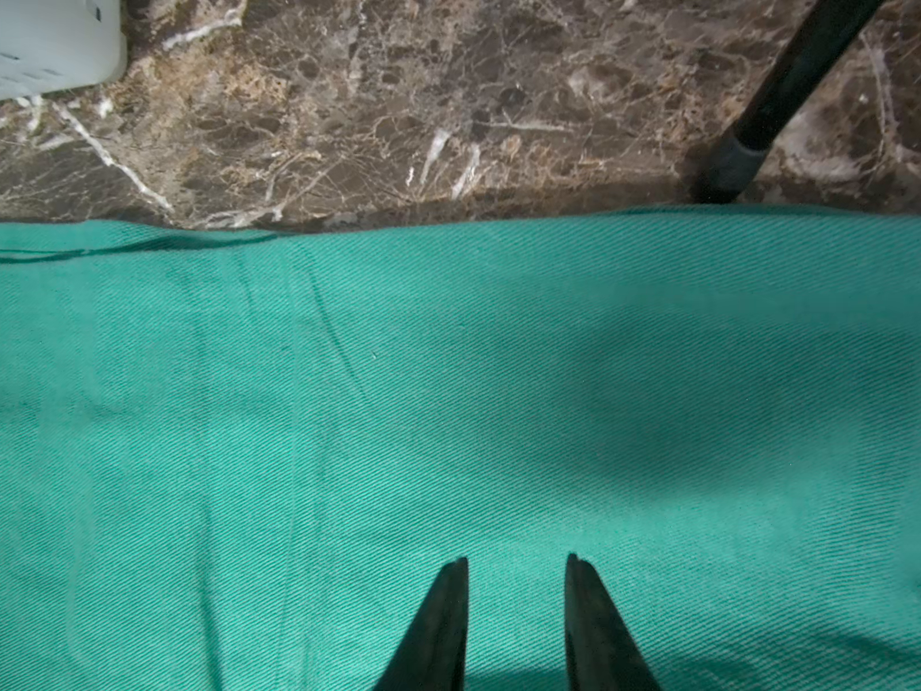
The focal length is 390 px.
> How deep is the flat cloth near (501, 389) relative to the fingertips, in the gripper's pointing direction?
7.1 centimetres.
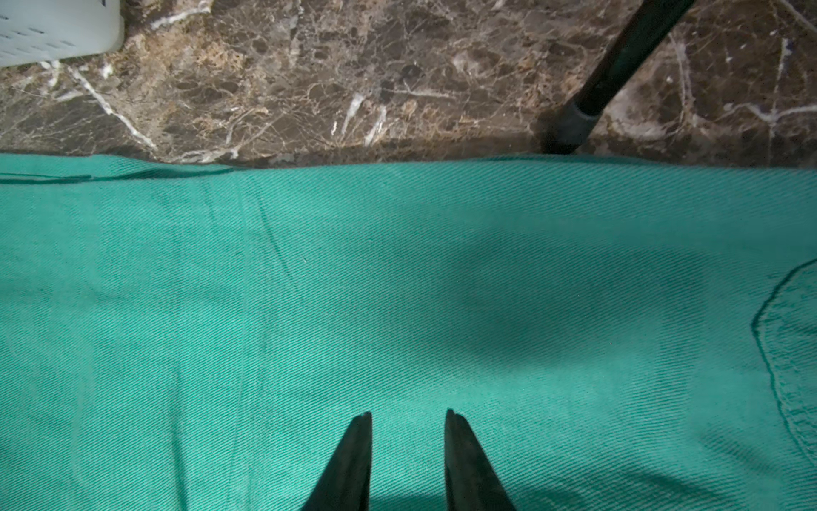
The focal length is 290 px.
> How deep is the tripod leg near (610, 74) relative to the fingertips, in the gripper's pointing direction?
6.6 centimetres.
